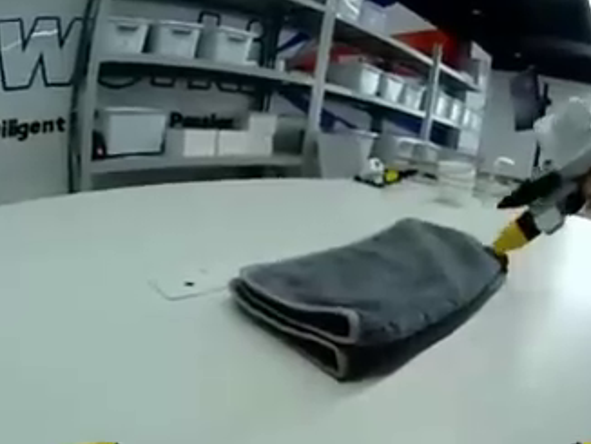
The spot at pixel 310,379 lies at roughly 242 millimeters from the camera.
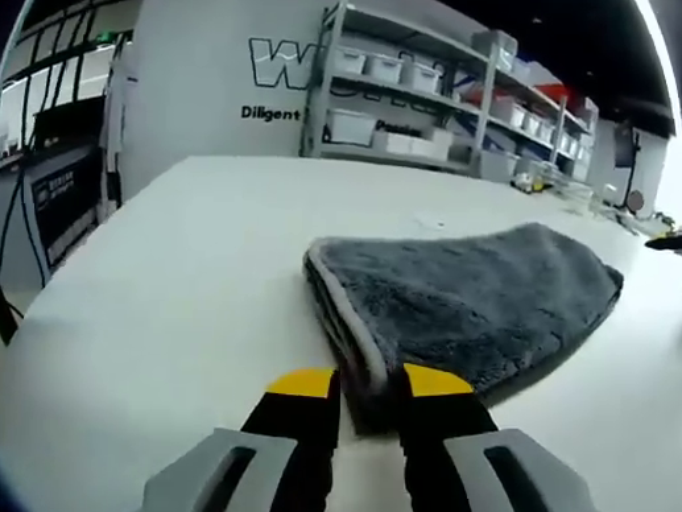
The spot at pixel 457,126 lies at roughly 2758 millimeters from the camera.
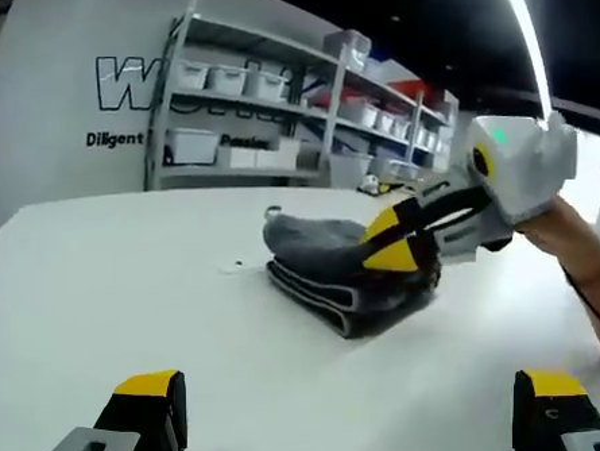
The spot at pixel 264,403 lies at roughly 168 millimeters from the camera.
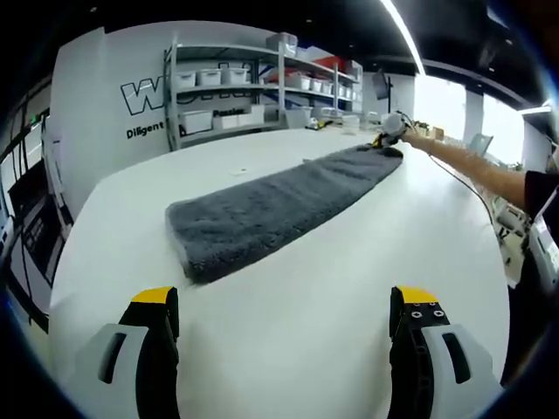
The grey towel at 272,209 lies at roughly 263 millimeters from the camera.
